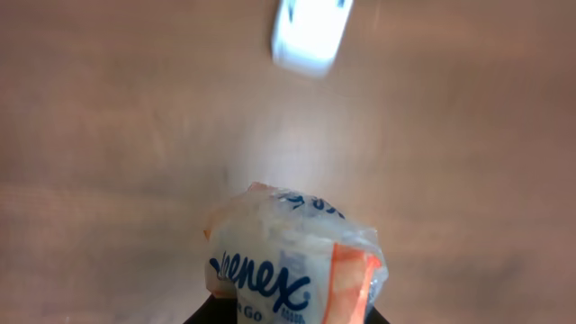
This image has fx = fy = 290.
What depth does the camera see pixel (227, 84) at (m)? Roughly is fine.

It's 0.44 m away.

Tell me the distance from the viewpoint to pixel (85, 68). Measure in m. Roughly is fine.

It's 0.41 m away.

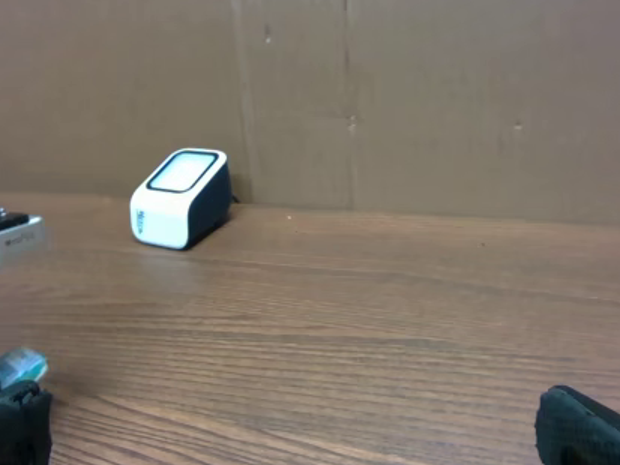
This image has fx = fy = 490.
What depth does the camera see pixel (296, 50) at (m)? Roughly is fine.

It's 0.59 m away.

Tell me the distance from the viewpoint to pixel (560, 342). Measure in m. Roughly is fine.

It's 0.39 m away.

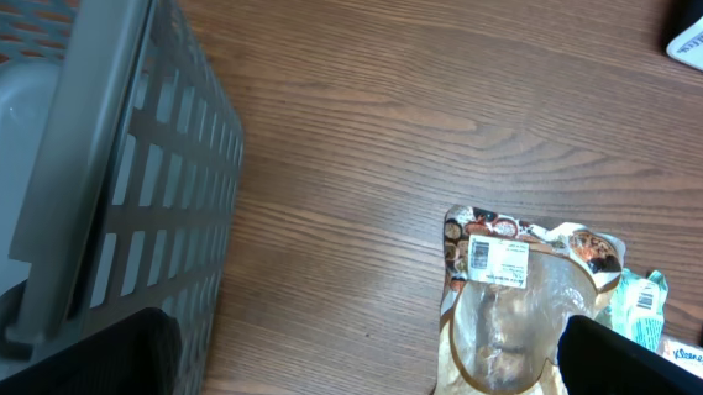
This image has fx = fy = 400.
What depth does the camera see pixel (27, 119) at (m)? Roughly is fine.

It's 0.35 m away.

Tell me the distance from the viewpoint to pixel (252, 173). Measure in m. Roughly is fine.

It's 0.38 m away.

